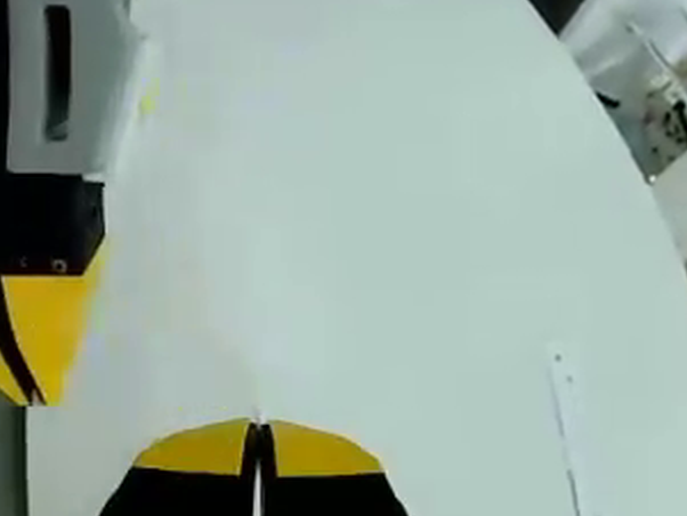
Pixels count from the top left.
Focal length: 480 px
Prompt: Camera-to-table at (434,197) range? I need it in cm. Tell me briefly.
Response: 62.7 centimeters from the camera.

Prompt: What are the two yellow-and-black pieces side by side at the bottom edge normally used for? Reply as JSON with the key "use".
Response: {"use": "gripping and picking up objects"}

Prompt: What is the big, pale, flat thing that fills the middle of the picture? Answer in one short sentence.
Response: It is a white tabletop.

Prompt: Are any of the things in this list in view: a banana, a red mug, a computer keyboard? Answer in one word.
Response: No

